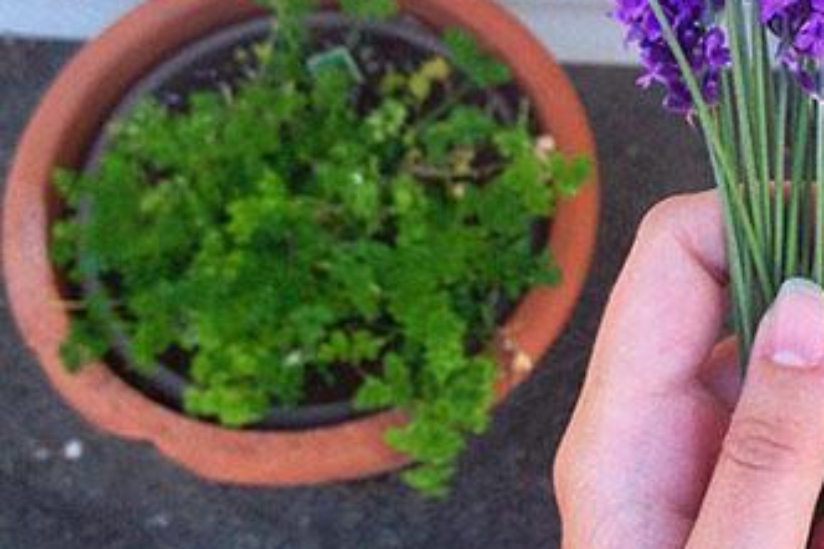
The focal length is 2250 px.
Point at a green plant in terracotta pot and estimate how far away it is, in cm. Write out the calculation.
Pixel: (316, 219)
Endpoints: (73, 294), (584, 160)
Apparent size = √((584 − 73)² + (294 − 160)²) = 528 px
True size ≈ 30.2 cm
Depth = focal length × true size / apparent size = 2250 × 30.2 / 528 = 128.7 cm
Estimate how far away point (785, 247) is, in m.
0.97
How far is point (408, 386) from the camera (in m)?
1.24
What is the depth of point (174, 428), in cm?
128.1
